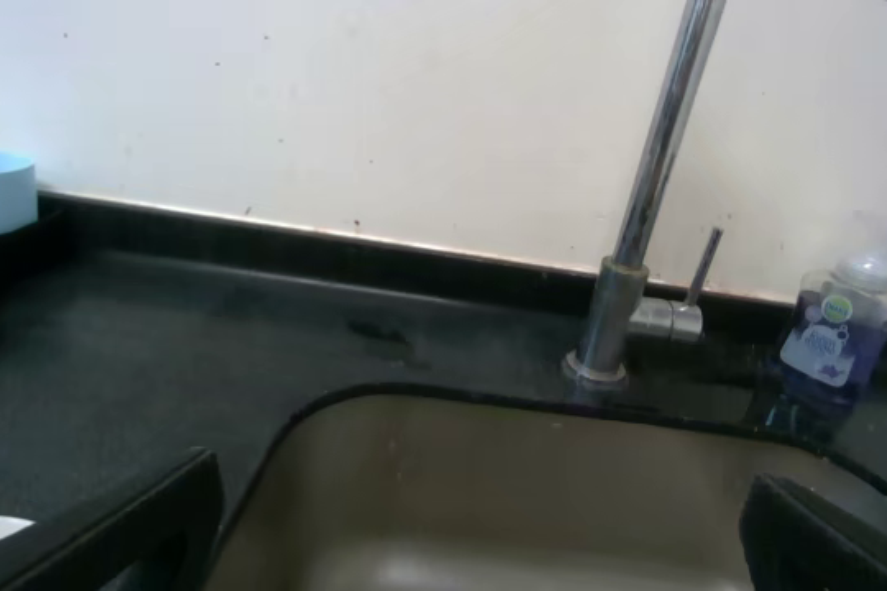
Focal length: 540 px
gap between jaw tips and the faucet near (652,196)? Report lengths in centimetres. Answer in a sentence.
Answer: The separation between the fingertips and the faucet near (652,196) measures 31.9 cm.
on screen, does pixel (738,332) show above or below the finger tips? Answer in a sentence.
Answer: In the frame, pixel (738,332) is above the finger tips.
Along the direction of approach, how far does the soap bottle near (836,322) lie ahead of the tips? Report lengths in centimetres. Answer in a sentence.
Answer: The approach-axis offset between the TCP and the soap bottle near (836,322) is 30.9 cm.
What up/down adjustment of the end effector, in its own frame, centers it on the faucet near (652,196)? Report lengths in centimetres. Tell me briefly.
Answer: Move the gripper 3.7 cm down.
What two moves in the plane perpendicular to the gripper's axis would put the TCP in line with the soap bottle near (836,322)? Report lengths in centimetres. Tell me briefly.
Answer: You'd move 28.2 cm to the right and 14.5 cm down.
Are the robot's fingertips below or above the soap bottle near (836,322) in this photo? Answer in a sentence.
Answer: In the photo, the robot's fingertips are below the soap bottle near (836,322).
